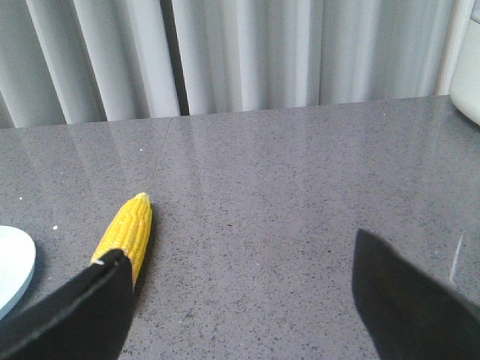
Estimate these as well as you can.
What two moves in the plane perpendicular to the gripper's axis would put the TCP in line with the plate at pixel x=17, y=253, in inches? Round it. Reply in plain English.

Move 10 in left and 7 in down.

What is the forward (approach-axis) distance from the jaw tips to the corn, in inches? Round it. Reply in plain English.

10 in in the pointing direction.

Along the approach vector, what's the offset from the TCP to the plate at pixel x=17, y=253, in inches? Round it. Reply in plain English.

Approximately 11 in.

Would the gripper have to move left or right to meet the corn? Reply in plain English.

Left.

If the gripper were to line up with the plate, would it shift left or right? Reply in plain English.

Left, judging by the image.

